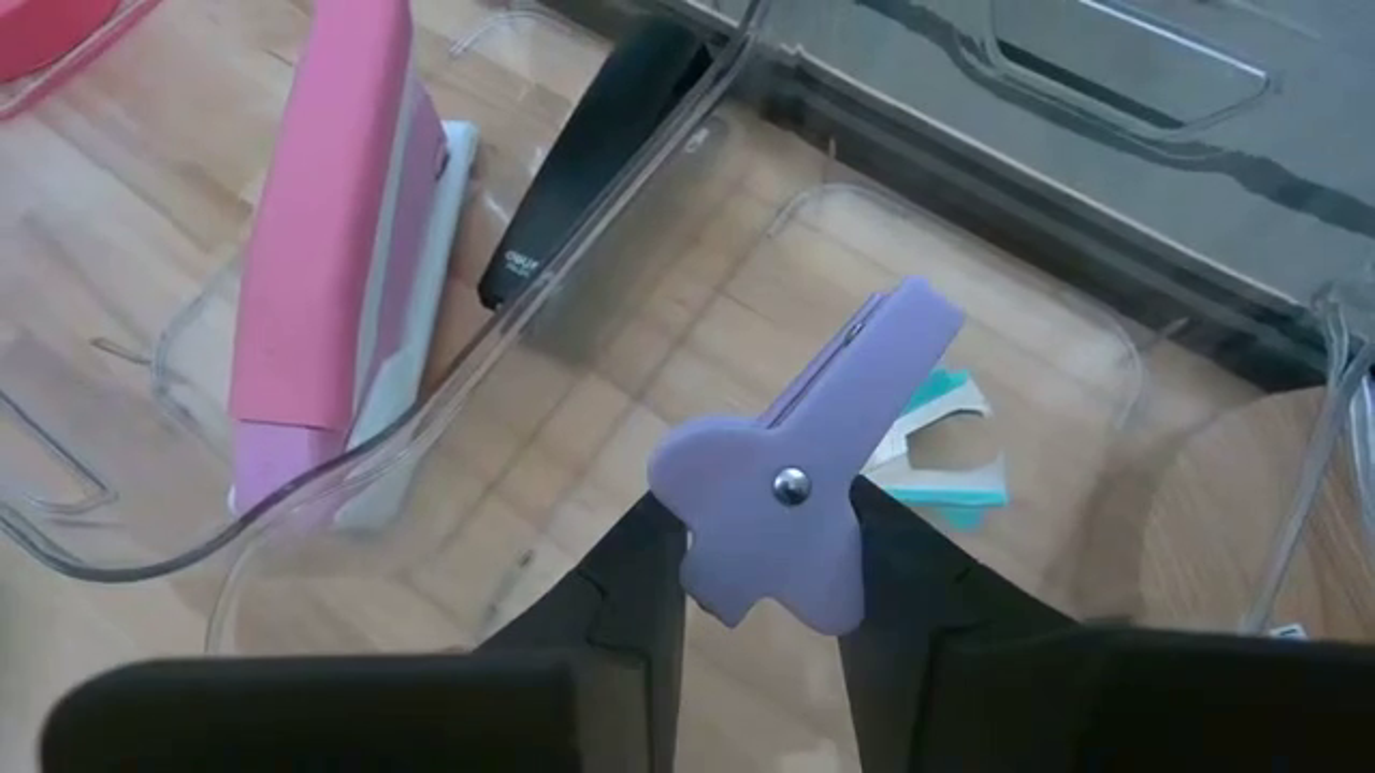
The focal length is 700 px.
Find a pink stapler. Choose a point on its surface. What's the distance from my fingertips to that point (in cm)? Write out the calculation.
Where the fingertips would meet: pixel (749, 510), depth ≈ 10.9 cm
Pink stapler: pixel (346, 260), depth ≈ 20.1 cm
Ahead = object depth - fingertip depth = 20.1 - 10.9 = 9.2 cm
Right of the fingertips ≈ -10.7 cm
Down from the fingertips ≈ -5.6 cm
Total distance = √(ahead² + right² + down²) = √(9.2² + (-10.7)² + (-5.6)²) = 15.2 cm
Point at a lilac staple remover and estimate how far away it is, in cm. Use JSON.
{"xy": [753, 475], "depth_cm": 9.4}
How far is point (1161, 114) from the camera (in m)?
0.28
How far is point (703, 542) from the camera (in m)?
0.09
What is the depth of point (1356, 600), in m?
0.21
